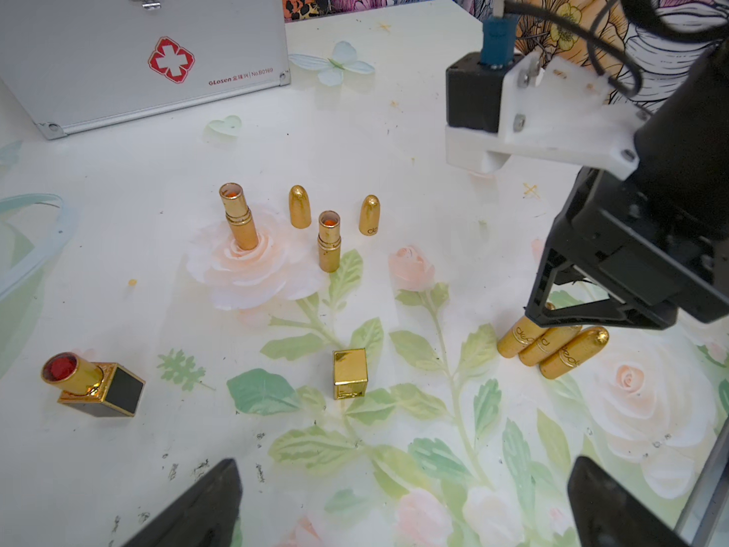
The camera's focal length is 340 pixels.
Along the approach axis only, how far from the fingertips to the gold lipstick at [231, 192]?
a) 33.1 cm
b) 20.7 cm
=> b)
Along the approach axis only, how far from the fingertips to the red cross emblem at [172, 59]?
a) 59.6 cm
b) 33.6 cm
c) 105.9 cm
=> b)
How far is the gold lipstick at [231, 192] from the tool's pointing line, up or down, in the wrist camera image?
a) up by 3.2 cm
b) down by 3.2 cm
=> a)
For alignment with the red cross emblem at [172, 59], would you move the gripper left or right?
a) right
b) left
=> b)
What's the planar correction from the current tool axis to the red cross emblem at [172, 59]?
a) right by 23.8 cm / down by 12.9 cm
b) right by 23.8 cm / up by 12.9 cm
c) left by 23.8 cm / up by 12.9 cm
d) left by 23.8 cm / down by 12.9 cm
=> c)
